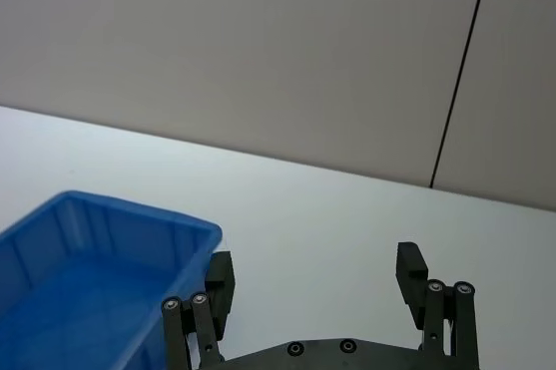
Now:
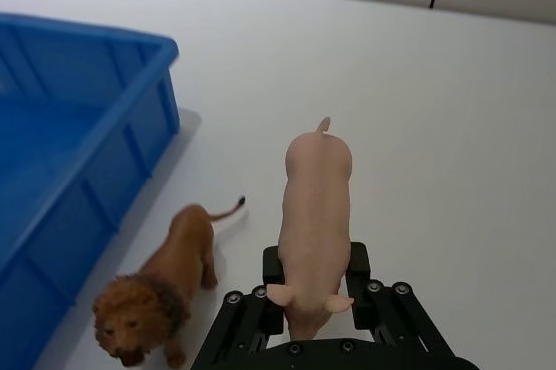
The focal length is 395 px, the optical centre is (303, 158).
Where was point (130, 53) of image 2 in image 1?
[186, 233]
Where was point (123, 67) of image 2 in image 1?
[179, 241]
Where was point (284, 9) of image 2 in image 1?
[308, 183]
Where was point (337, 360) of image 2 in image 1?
on the gripper
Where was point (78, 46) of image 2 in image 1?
[148, 224]
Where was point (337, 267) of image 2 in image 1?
out of view
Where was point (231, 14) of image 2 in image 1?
[264, 185]
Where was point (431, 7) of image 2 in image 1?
[431, 187]
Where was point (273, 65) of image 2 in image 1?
[295, 235]
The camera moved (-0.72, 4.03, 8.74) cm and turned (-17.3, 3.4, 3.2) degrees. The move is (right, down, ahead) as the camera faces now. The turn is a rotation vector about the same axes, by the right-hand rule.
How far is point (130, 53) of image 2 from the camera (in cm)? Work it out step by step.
Match in image 1: (186, 233)
Lens distortion: small
Corrected for the turn = (186, 233) rotated by (17.3, -3.4, -3.2) degrees = (163, 120)
Disparity in y = 120 − 53 = 67 px
Pixels from centre = 120 − 158 = -38 px
Depth = (focal length × move down − pixels from centre × move ahead) ÷ disparity = (395 × 4.03 − (-38) × 8.74) ÷ 67 = (1591.85 − (-332.12)) ÷ 67 = 1923.97 ÷ 67 = 28.7 cm
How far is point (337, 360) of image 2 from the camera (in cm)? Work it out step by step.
Match in image 1: it moves with the camera, so can't triangulate
Depth ≈ 10.5 cm
